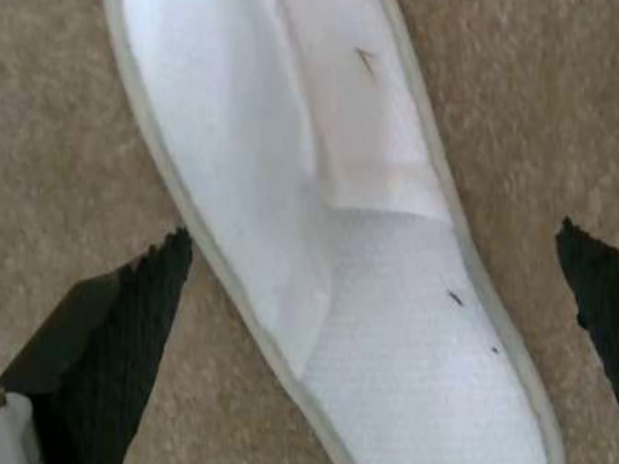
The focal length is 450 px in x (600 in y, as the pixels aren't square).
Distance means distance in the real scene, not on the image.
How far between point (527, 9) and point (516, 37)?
0.010 m

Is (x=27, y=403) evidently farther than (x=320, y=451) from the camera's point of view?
No

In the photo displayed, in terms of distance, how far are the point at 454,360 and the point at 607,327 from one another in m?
0.085

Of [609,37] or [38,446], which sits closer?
[38,446]

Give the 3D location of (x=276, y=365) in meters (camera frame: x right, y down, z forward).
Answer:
(-0.014, 0.044, 0.196)

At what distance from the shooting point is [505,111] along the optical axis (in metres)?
0.196

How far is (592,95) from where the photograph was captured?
192 mm

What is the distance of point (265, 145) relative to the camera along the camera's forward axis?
0.605 feet

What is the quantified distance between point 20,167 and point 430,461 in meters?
0.205

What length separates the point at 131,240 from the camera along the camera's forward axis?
21.1cm

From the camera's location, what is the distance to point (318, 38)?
0.181 meters

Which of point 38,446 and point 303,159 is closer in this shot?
point 38,446

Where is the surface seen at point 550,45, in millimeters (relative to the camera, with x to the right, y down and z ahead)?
(107, -62, 194)

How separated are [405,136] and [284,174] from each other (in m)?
0.051

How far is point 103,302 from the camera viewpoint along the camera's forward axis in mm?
92

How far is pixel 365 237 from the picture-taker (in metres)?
0.181

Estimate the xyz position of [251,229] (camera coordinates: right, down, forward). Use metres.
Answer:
(-0.024, -0.001, 0.189)

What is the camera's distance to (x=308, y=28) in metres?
0.180

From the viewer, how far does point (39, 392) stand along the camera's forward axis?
7.4 cm

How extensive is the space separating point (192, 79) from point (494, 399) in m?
0.158

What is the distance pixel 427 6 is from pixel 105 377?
172mm
